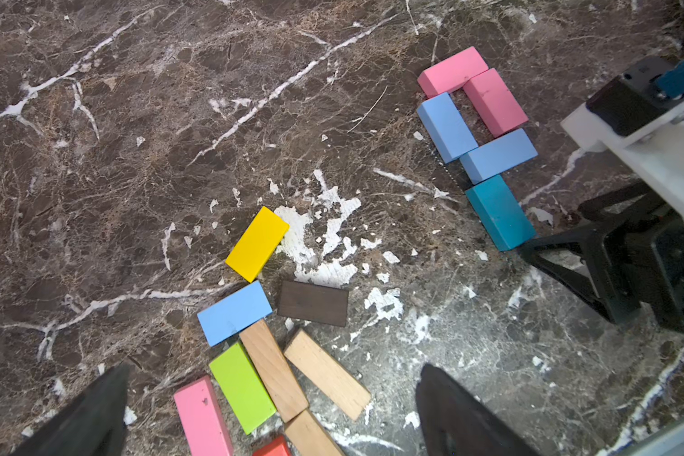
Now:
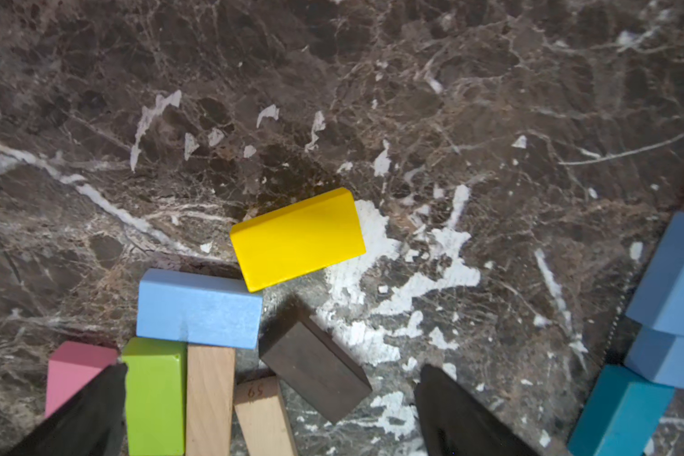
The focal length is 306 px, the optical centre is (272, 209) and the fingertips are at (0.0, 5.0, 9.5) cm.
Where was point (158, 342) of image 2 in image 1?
[221, 343]
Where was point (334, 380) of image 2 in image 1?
[324, 299]
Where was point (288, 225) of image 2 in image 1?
[247, 238]
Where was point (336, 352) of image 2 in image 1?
[318, 286]
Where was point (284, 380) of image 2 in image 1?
[298, 318]
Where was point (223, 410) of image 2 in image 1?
[280, 362]
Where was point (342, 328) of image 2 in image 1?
[314, 274]
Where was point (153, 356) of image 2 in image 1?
[224, 353]
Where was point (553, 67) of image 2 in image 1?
[312, 106]
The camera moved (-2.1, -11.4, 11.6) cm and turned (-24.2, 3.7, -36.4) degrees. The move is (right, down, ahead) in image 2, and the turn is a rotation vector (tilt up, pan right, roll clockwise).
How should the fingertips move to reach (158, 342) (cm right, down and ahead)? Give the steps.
In image 1: (221, 343)
Lens distortion: small
Without the rotation = (221, 343) rotated by (24.2, -3.7, 36.4) degrees = (177, 156)
Disparity in y = 156 - 342 = -186 px
Pixels from centre = 156 - 209 = -53 px
Depth = (focal length · move down - pixels from centre · move ahead) / disparity = (306 · (-11.4) - (-53) · 11.6) / (-186) = (-3488.4 - (-614.8)) / (-186) = -2873.6 / (-186) = 15.4 cm
Right of the camera ≈ -5.8 cm
Down from the camera ≈ 6.3 cm
From the fingertips = (right, down, depth) - fingertips = (-5.8, 6.3, 15.4) - (0.0, 5.0, 9.5) = (-5.8, 1.3, 5.9) cm
Would the fingertips close on that exact spot? no
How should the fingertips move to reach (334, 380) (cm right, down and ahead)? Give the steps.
In image 1: (324, 299)
Lens distortion: small
Without the rotation = (324, 299) rotated by (24.2, -3.7, 36.4) degrees = (282, 182)
Disparity in y = 182 - 380 = -198 px
Pixels from centre = 182 - 209 = -27 px
Depth = (focal length · move down - pixels from centre · move ahead) / disparity = (306 · (-11.4) - (-27) · 11.6) / (-198) = (-3488.4 - (-313.2)) / (-198) = -3175.2 / (-198) = 16.0 cm
Right of the camera ≈ 3.3 cm
Down from the camera ≈ 8.3 cm
From the fingertips = (right, down, depth) - fingertips = (3.3, 8.3, 16.0) - (0.0, 5.0, 9.5) = (3.3, 3.3, 6.5) cm
Would the fingertips close on that exact spot? no
